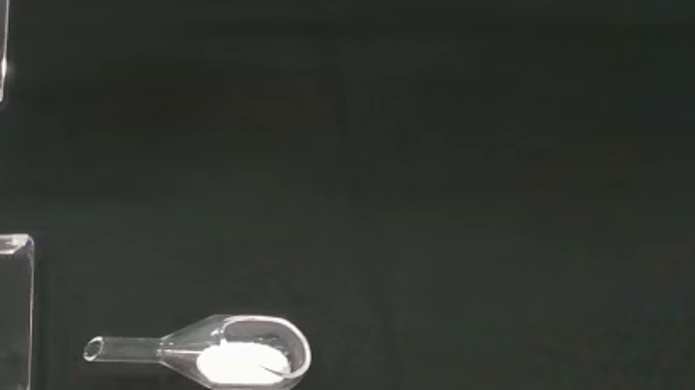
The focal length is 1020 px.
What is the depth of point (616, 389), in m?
0.506
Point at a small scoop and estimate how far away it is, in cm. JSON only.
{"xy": [229, 352], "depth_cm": 49.2}
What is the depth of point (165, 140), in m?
0.592
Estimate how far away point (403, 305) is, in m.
0.528
